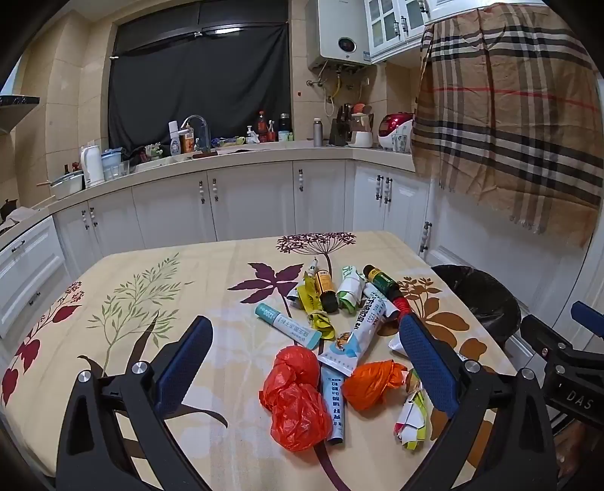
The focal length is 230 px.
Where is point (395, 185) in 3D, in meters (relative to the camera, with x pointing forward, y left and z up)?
(0.908, -0.383, 0.290)

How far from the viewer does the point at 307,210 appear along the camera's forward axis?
1.27m

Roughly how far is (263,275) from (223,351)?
0.16 meters

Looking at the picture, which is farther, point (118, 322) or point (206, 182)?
point (206, 182)

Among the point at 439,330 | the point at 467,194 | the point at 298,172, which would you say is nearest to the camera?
the point at 439,330

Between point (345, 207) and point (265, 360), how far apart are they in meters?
1.19

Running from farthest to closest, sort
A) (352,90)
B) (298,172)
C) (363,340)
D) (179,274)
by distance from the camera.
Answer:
1. (352,90)
2. (298,172)
3. (179,274)
4. (363,340)

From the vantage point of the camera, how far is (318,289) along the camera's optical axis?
12.29 inches

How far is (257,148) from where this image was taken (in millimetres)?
1497

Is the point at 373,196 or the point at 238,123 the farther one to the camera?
the point at 238,123

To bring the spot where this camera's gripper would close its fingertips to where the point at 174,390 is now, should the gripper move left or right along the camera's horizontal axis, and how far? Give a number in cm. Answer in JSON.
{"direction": "left", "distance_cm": 4.8}

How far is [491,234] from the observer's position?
0.49 meters

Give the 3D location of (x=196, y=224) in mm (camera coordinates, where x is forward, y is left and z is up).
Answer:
(1117, 575, 152)

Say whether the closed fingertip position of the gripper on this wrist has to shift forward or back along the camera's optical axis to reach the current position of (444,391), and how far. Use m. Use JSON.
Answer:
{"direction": "back", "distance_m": 0.069}

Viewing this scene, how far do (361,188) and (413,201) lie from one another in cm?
42.3

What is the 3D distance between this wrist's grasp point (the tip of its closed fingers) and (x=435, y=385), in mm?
81

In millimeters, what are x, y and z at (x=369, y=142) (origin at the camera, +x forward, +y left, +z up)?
(1298, -400, 699)

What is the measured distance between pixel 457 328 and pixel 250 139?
1692 millimetres

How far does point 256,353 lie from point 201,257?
28.0 cm

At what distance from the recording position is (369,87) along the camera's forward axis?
4.413ft

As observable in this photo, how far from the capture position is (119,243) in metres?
1.01

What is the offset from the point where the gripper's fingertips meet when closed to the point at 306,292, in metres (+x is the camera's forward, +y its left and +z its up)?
(0.159, -0.002, -0.014)

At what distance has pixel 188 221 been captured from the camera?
109.6cm

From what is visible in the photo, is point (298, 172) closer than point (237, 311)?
No

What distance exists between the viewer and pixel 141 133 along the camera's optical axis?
4.080 ft

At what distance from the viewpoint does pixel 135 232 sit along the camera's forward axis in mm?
1022

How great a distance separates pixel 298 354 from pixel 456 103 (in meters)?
0.71
